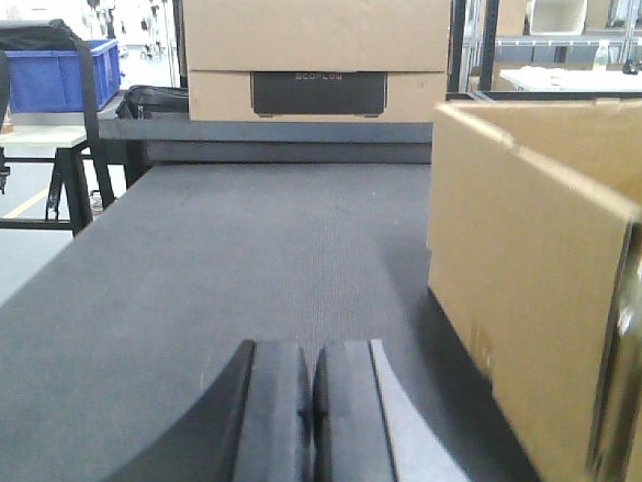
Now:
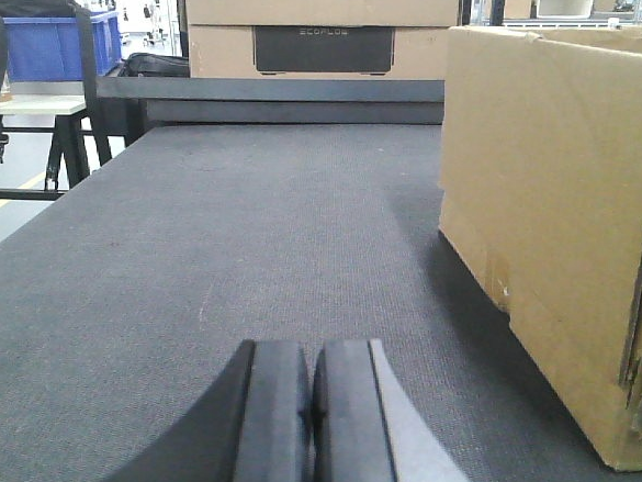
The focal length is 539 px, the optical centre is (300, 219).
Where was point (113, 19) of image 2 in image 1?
[113, 48]
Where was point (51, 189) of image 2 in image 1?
[51, 218]
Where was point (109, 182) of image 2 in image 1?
[111, 232]
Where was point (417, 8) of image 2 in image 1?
[409, 54]
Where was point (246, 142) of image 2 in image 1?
[244, 184]
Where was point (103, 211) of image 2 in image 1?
[107, 264]
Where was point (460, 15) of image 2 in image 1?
[450, 61]
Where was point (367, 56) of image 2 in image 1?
[360, 99]
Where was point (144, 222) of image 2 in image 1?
[146, 276]
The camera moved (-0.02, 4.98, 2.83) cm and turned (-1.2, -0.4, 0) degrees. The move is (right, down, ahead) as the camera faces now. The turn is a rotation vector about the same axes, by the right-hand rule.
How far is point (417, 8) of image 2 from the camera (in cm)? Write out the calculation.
In image 1: (409, 54)
Lens distortion: small
With the camera's turn undone = (409, 54) rotated by (1.2, 0.4, 0) degrees = (414, 41)
Disparity in y = 41 − 8 = 33 px
Pixels from centre = 41 − 219 = -178 px
Depth = (focal length × move down − pixels from centre × move ahead) ÷ disparity = (539 × 4.98 − (-178) × 2.83) ÷ 33 = (2684.22 − (-503.74)) ÷ 33 = 3187.96 ÷ 33 = 96.6 cm
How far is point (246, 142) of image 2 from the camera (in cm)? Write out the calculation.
In image 1: (244, 184)
Lens distortion: small
With the camera's turn undone = (244, 184) rotated by (1.2, 0.4, 0) degrees = (248, 173)
Disparity in y = 173 − 142 = 31 px
Pixels from centre = 173 − 219 = -46 px
Depth = (focal length × move down − pixels from centre × move ahead) ÷ disparity = (539 × 4.98 − (-46) × 2.83) ÷ 31 = (2684.22 − (-130.18)) ÷ 31 = 2814.4 ÷ 31 = 90.8 cm
